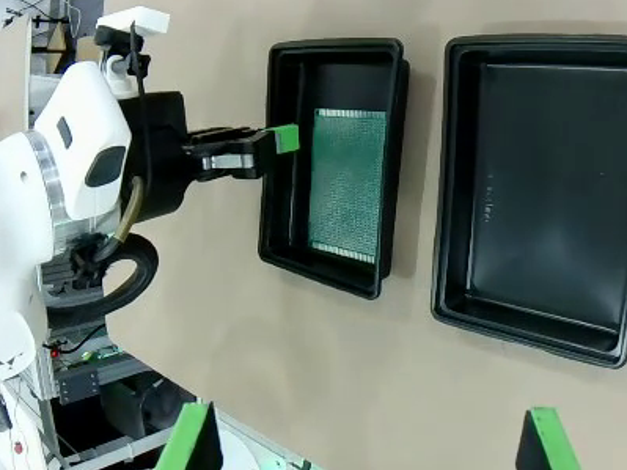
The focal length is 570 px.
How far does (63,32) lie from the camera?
291.3 cm

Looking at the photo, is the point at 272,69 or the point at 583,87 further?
the point at 272,69

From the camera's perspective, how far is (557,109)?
32.6 cm

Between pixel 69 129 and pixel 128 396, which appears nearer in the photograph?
pixel 69 129

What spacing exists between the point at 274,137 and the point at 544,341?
23.1 centimetres

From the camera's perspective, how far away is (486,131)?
0.36 metres

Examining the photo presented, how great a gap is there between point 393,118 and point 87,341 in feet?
6.62

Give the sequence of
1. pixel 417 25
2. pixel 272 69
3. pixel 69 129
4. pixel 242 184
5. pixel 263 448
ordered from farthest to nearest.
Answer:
pixel 263 448, pixel 242 184, pixel 272 69, pixel 417 25, pixel 69 129

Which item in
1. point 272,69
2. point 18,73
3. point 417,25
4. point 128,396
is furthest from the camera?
point 128,396

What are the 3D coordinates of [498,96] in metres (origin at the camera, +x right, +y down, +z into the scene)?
(0.122, -0.093, 0.352)

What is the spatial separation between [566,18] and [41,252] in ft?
1.18

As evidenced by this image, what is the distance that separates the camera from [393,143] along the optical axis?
39.6 centimetres

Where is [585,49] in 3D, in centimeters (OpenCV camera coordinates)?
(15.4, -10.9, 28.4)

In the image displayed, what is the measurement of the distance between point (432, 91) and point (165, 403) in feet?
7.31

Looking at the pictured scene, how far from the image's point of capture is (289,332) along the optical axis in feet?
1.73

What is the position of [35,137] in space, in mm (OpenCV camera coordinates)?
(-172, -61, 315)

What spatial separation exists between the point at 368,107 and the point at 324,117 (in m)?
0.05

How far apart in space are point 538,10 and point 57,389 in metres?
1.82

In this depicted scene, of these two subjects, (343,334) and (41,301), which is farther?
(343,334)

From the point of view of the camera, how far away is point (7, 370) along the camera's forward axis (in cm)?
32.4

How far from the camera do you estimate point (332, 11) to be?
447 mm

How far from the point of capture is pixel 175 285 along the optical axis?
2.166ft

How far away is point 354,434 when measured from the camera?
0.48m
